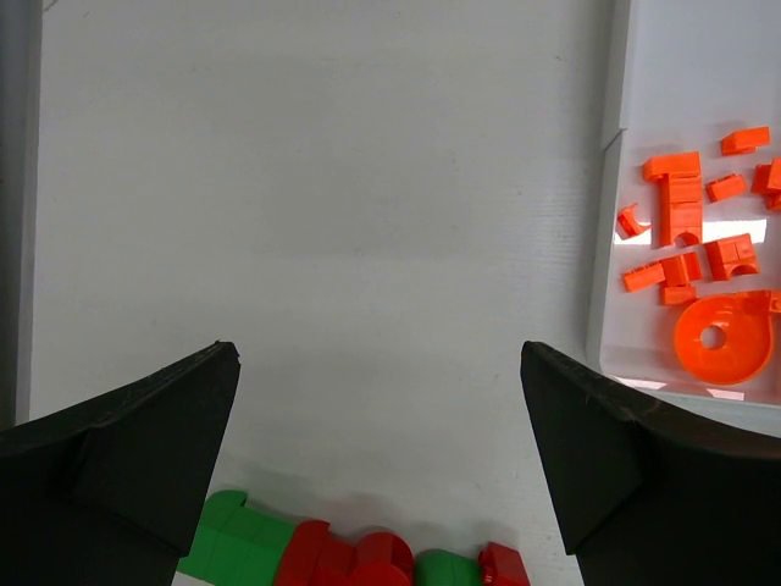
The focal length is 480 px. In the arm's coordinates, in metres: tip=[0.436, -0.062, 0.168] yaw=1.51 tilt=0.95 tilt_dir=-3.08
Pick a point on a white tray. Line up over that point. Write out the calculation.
White tray: at (696, 64)
Where the gripper would land: (426, 337)
Error right in the image ≈ 0.154 m
Error up in the image ≈ 0.152 m
Image right, in the arm's axes = (cos(yaw), sin(yaw)) = (cos(1.51), sin(1.51)) = (0.061, 0.998)
Image up, in the arm's axes = (-sin(yaw), cos(yaw)) = (-0.998, 0.061)
Move = error right * image right + error up * image up = 0.154 * (0.061, 0.998) + 0.152 * (-0.998, 0.061) = (-0.142, 0.163) m
New position = tip + move = (0.436, -0.062) + (-0.142, 0.163) = (0.294, 0.101) m
Length of the move = sqrt((-0.142)^2 + 0.163^2) = 0.216 m
Lined up already (within 0.02 m)? 0.216 >= 0.02, so no
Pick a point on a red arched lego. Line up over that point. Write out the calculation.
Red arched lego: at (500, 562)
Where the gripper would land: (426, 337)
Error right in the image ≈ 0.043 m
Error up in the image ≈ -0.128 m
Image right, in the arm's axes = (cos(yaw), sin(yaw)) = (cos(1.51), sin(1.51)) = (0.061, 0.998)
Image up, in the arm's axes = (-sin(yaw), cos(yaw)) = (-0.998, 0.061)
Move = error right * image right + error up * image up = 0.043 * (0.061, 0.998) + (-0.128) * (-0.998, 0.061) = (0.130, 0.035) m
New position = tip + move = (0.436, -0.062) + (0.130, 0.035) = (0.566, -0.027) m
Length of the move = sqrt(0.130^2 + 0.035^2) = 0.135 m
Lined up already (within 0.02 m)? 0.135 >= 0.02, so no
